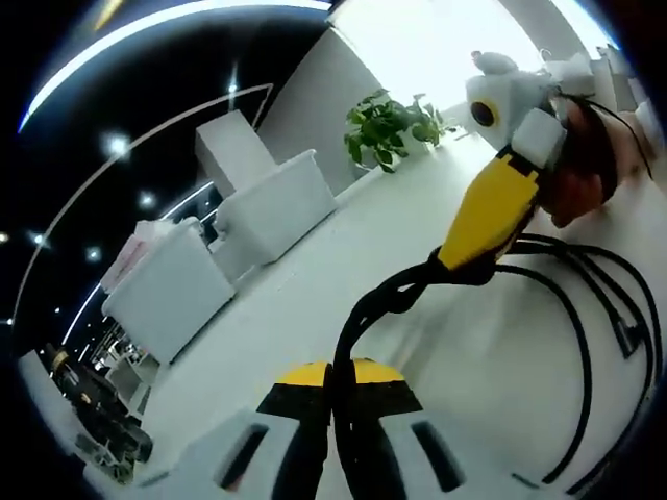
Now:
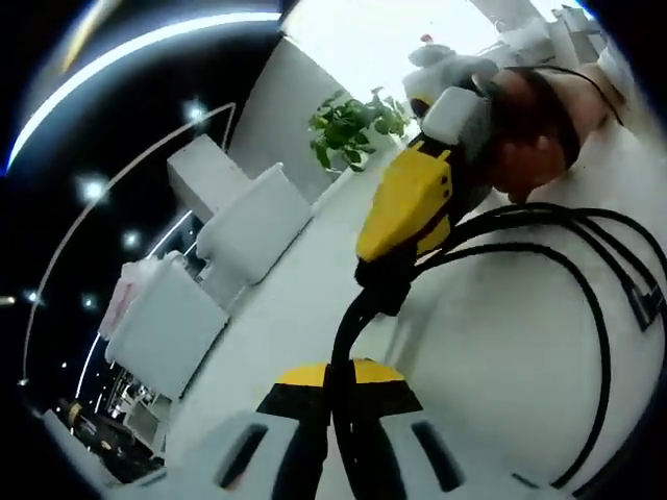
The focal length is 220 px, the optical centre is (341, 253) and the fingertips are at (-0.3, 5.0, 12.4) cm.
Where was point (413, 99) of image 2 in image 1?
[476, 103]
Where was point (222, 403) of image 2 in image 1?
[217, 378]
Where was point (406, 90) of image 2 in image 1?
[469, 93]
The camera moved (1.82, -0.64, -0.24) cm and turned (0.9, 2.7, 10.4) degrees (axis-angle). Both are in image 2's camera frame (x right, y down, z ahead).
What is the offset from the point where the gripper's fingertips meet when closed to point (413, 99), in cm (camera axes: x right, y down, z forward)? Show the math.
Match in image 1: (476, 103)
Lens distortion: too large to triangulate
Estimated depth ≈ 14.1 cm
Right of the camera ≈ 5.9 cm
Down from the camera ≈ -12.7 cm
From the fingertips = (right, down, depth) - fingertips = (5.9, -12.7, 14.1) - (-0.3, 5.0, 12.4) = (6.2, -17.7, 1.7) cm
If I closed now, would that point be between the fingertips? no
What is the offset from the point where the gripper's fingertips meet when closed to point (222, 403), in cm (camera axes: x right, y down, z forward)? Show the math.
Match in image 1: (217, 378)
Lens distortion: too large to triangulate
Estimated depth ≈ 23.5 cm
Right of the camera ≈ -17.7 cm
Down from the camera ≈ 22.3 cm
From the fingertips = (right, down, depth) - fingertips = (-17.7, 22.3, 23.5) - (-0.3, 5.0, 12.4) = (-17.4, 17.3, 11.1) cm
If I closed now, would that point be between the fingertips? no
